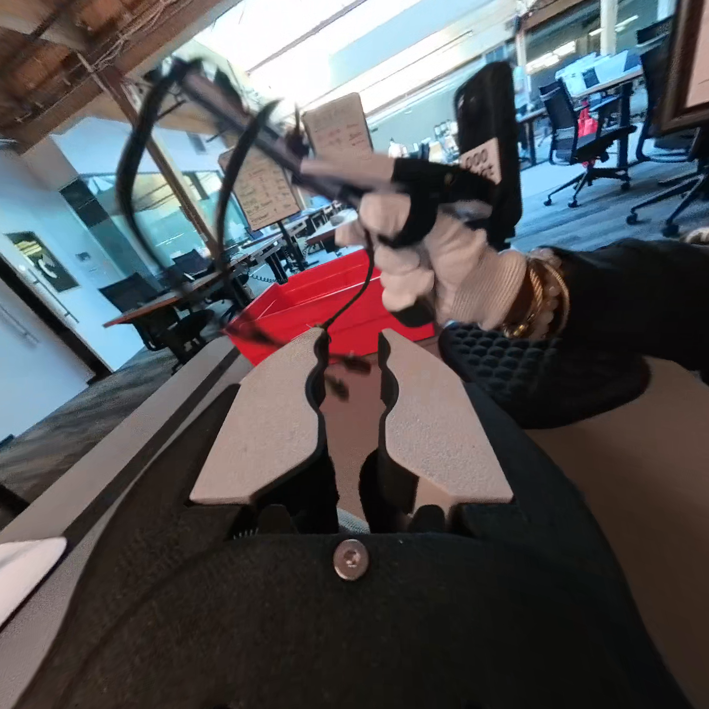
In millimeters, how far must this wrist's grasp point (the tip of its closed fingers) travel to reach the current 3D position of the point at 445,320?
135

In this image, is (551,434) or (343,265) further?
(343,265)

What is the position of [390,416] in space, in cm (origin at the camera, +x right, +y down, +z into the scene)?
(1.0, 1.7, 8.2)

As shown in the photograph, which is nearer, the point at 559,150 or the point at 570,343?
the point at 570,343

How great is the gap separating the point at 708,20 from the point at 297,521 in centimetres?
67.8

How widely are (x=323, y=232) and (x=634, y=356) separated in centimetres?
173.6

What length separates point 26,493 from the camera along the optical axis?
2.088 meters

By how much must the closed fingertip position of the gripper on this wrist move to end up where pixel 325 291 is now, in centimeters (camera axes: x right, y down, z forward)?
(-5.4, -11.0, 42.3)

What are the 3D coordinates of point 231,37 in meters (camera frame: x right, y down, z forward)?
(-1.733, -4.474, 4.198)

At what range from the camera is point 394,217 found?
0.191m

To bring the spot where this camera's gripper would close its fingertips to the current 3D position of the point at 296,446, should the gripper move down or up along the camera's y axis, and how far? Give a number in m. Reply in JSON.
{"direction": "down", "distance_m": 0.032}

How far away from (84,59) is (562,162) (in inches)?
202.55

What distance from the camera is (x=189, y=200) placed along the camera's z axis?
4066mm

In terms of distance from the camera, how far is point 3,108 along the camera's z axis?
3659 millimetres

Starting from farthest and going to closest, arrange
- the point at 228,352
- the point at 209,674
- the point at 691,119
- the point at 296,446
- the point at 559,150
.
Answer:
the point at 559,150
the point at 228,352
the point at 691,119
the point at 296,446
the point at 209,674

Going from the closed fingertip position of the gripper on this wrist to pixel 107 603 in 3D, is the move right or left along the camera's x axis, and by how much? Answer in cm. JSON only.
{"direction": "left", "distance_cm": 3.9}

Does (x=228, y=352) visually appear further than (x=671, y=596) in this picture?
Yes

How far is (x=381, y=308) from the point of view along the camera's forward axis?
0.361 m

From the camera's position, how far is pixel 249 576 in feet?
0.156

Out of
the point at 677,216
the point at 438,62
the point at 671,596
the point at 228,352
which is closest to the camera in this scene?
the point at 671,596

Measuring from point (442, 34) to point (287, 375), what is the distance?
6.883m

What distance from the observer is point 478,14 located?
14.856ft

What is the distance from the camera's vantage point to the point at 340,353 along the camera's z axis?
411mm

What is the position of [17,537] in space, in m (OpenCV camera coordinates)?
(-0.410, 0.222, 0.361)

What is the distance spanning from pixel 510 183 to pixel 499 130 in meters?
0.037

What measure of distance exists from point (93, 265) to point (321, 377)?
241.21 inches

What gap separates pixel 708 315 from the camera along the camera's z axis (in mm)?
209
